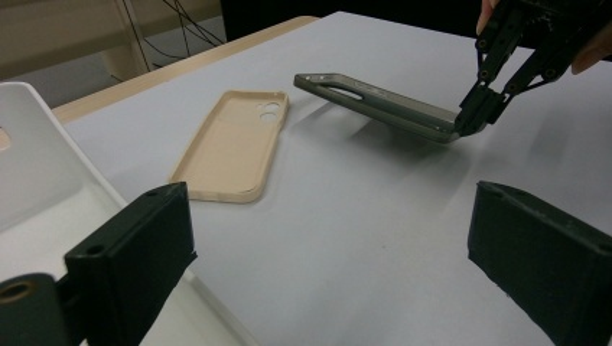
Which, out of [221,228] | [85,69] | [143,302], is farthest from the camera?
[85,69]

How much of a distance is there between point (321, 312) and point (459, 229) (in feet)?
0.403

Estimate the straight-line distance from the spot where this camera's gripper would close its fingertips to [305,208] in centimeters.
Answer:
14.0

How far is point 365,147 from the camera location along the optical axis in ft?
1.013

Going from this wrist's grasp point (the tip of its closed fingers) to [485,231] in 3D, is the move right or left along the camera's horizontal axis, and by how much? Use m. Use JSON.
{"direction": "right", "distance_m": 0.039}

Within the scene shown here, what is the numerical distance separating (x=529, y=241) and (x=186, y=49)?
236.2cm

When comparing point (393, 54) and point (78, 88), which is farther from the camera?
point (78, 88)

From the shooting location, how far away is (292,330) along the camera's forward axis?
181 millimetres

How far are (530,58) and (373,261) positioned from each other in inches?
7.01

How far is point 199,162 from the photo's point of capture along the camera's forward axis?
0.968 ft

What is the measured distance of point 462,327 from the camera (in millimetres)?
181

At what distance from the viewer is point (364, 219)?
9.52 inches

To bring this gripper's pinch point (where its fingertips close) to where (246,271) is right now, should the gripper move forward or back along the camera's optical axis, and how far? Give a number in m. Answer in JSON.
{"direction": "forward", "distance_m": 0.096}

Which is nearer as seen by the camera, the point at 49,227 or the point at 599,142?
the point at 49,227

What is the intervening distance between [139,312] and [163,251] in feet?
0.049

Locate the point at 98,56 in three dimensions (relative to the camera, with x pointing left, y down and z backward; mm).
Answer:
(1467, -827, -2204)

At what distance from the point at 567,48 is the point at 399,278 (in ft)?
0.608

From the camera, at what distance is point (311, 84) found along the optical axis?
30.9cm

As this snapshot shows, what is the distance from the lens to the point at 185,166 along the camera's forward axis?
0.288 meters

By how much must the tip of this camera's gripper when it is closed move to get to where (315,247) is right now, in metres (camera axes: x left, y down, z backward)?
(0.003, 0.045, -0.110)

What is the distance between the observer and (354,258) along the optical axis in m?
0.216

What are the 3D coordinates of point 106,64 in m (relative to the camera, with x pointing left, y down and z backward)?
(1.255, -0.688, -1.956)

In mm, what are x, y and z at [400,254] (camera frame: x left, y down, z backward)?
(-66, 57, -218)

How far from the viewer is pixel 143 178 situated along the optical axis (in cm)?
27.9

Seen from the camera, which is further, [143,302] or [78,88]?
[78,88]

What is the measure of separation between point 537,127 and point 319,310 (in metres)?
0.308

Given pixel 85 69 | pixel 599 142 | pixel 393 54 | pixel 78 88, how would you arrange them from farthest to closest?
pixel 85 69 → pixel 78 88 → pixel 393 54 → pixel 599 142
